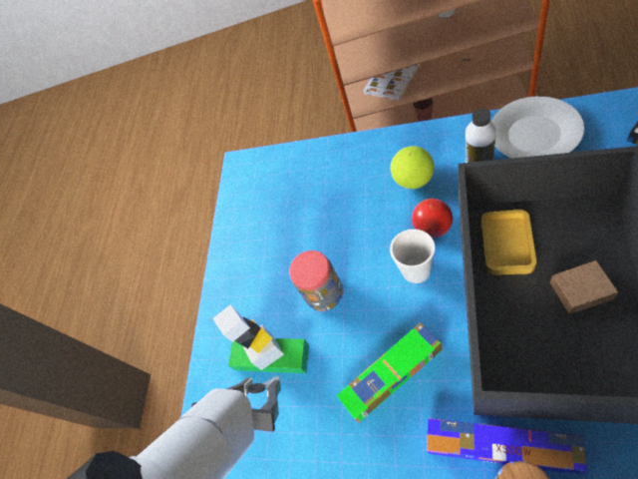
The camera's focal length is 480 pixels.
<question>Tell me the distance from the camera to the spot at x=127, y=448. In cm, please. A rough figure will do.</question>
<answer>181</answer>
<question>Find the real distance, not the image one, between the cup at x=413, y=253 and the box at x=583, y=287. In cm, please. A rough figure will do.</question>
<answer>26</answer>
<question>How far is the spot at x=442, y=170 from the spot at x=11, y=384 in cm? A rough figure will do.</question>
<answer>126</answer>
<question>How far into the scene is the spot at x=567, y=147, counting from the camera in cm? A rough figure will do.</question>
<answer>91</answer>
<question>What is the Euclidean distance between the spot at x=127, y=448 and the spot at x=321, y=69 in cm? A rough figure will do.</question>
<answer>200</answer>
<question>What's the distance from my viewpoint to the box at x=583, y=287 in cm? A rough figure will do.</question>
<answer>76</answer>
<question>Which is at less depth: the spot at x=321, y=69 or the spot at x=591, y=162?</question>
<answer>spot at x=591, y=162</answer>
